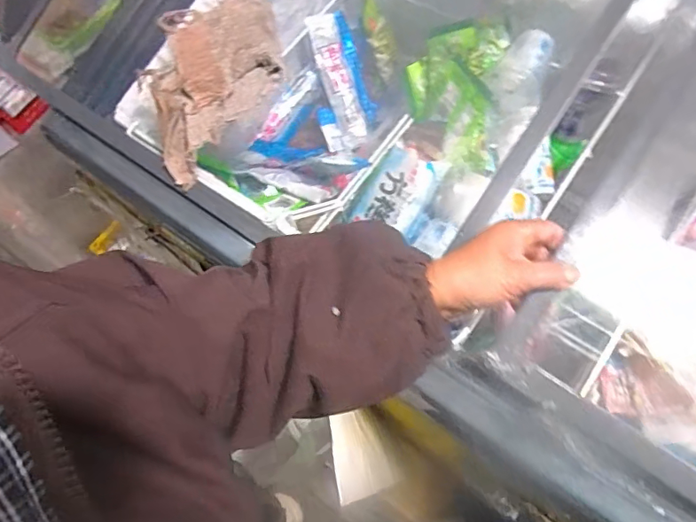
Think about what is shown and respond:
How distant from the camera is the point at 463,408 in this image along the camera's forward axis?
42.8 cm

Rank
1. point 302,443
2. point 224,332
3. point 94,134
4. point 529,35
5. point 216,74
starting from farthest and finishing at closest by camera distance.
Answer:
point 302,443 → point 529,35 → point 94,134 → point 216,74 → point 224,332

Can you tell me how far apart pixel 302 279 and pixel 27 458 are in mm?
236

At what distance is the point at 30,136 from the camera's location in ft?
5.151

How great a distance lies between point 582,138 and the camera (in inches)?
26.98

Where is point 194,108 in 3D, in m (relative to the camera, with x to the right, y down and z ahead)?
(-0.158, -0.157, 0.512)

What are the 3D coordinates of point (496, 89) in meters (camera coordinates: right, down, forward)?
(0.195, -0.224, 0.657)

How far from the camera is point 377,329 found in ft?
1.206

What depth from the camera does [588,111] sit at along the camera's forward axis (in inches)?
25.78

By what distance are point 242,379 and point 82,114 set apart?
15.08 inches

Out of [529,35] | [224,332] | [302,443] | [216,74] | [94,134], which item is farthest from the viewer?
[302,443]

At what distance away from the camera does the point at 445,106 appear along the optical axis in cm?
62.3

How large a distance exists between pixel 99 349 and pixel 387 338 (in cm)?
19.7

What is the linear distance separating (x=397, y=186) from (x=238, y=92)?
0.713 feet

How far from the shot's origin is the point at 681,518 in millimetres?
390

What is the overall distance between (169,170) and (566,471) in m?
0.457

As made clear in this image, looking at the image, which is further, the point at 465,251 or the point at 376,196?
the point at 376,196

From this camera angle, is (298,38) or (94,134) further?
(298,38)

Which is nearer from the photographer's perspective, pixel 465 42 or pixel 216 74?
pixel 216 74

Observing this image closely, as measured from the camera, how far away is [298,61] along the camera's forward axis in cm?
78.0

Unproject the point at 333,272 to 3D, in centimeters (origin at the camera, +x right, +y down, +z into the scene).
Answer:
(-1.1, 0.9, 37.7)

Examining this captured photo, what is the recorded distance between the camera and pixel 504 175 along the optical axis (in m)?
0.446

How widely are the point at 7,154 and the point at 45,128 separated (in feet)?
4.165
